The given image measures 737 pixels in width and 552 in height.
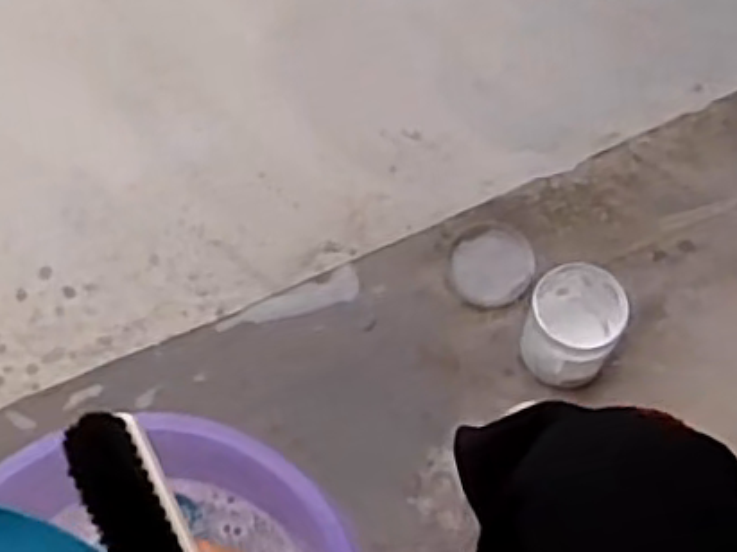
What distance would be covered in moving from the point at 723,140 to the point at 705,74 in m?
0.51

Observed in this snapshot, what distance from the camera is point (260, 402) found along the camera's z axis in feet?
3.08

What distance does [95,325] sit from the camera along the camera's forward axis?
53.10 inches

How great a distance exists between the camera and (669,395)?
0.94 metres

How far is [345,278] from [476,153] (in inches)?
22.24

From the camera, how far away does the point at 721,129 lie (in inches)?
42.32

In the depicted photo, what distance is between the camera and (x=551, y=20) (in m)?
1.56

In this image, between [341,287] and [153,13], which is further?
[153,13]

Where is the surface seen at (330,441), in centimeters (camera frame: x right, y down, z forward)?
(-3.4, 15.2, 92.3)

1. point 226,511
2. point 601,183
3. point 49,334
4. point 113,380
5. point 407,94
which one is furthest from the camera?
point 407,94

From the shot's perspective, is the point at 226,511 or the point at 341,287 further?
the point at 341,287

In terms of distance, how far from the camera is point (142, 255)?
4.547ft

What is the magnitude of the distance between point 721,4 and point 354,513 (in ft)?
3.63

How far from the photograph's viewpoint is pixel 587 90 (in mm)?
1516

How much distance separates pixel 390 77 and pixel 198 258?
403mm

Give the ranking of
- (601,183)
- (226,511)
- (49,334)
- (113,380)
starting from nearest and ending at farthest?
(226,511) < (113,380) < (601,183) < (49,334)

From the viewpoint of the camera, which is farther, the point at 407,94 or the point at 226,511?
the point at 407,94

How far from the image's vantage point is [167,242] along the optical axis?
1.40 m

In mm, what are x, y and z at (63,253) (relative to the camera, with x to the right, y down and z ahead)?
(-422, -31, 1403)

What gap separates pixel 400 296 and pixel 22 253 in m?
0.68

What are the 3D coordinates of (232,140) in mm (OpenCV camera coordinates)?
(-200, -199, 1482)

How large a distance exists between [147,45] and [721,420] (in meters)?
1.02

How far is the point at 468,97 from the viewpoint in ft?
4.91
